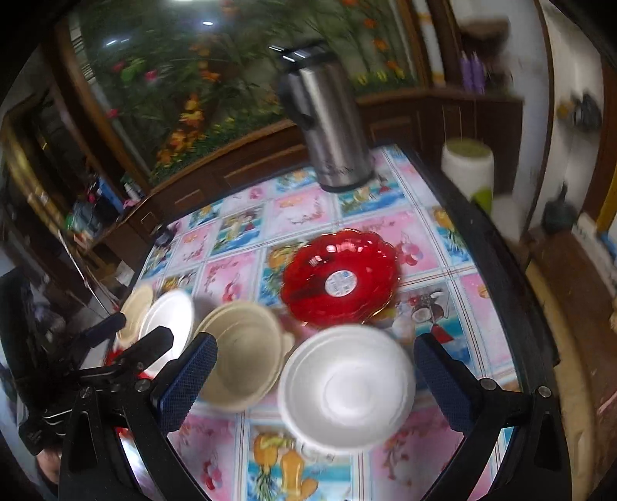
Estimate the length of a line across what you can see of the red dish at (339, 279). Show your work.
Physical size: about 15.6 cm
Edges: (282, 284), (398, 270)
Apparent size = sqrt((398 - 282)^2 + (284 - 270)^2) = 117 px
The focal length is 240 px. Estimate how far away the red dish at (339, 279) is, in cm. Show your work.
Distance = focal length * physical size / apparent size = 240 * 15.6 / 117 = 32.0 cm
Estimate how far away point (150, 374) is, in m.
0.27
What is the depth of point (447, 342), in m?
0.23
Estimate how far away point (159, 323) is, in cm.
35.0
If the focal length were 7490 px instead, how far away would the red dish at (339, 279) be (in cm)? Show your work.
Distance = focal length * physical size / apparent size = 7490 * 15.6 / 117 = 998.7 cm
